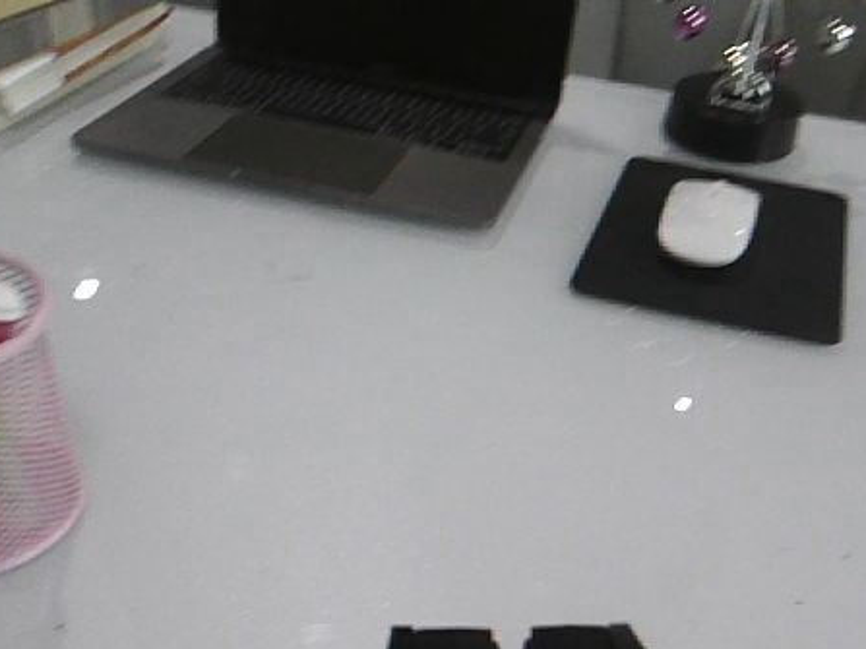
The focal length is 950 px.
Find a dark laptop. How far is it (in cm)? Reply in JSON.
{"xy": [388, 105], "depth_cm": 74.7}
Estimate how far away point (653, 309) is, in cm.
57.1
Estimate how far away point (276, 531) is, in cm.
41.1
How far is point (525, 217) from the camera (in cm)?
65.0
